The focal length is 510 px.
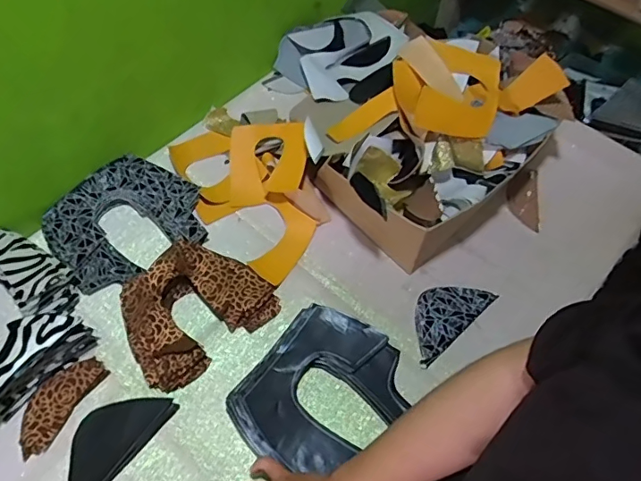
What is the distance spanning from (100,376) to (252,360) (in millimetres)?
177

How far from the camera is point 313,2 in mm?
860

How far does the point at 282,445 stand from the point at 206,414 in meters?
0.099

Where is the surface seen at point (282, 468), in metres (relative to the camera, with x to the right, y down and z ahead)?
(-0.039, 0.231, 0.514)

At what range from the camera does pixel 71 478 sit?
1.741 ft

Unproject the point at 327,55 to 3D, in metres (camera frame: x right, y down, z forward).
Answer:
(0.011, -0.311, 0.856)

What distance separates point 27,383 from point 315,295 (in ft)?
1.167

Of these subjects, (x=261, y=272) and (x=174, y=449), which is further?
(x=261, y=272)

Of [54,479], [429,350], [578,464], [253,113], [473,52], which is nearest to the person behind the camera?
[578,464]

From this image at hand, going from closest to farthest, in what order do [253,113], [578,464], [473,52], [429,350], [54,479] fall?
[578,464], [54,479], [429,350], [473,52], [253,113]

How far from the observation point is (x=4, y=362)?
524 millimetres

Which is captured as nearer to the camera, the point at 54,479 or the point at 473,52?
the point at 54,479

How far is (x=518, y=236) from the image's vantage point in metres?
0.742

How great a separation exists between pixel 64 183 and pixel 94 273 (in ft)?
0.445

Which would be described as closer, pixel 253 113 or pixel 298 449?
pixel 298 449

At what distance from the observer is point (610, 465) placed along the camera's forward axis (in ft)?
0.752

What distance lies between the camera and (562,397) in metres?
0.272

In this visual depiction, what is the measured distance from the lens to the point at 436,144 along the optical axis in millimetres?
683

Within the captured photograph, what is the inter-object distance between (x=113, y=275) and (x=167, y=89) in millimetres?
290

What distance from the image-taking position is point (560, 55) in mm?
1092

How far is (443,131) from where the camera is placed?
673 mm

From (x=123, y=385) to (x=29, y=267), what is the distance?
0.187 meters

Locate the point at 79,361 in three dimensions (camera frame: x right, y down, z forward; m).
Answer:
(-0.286, 0.143, 0.587)
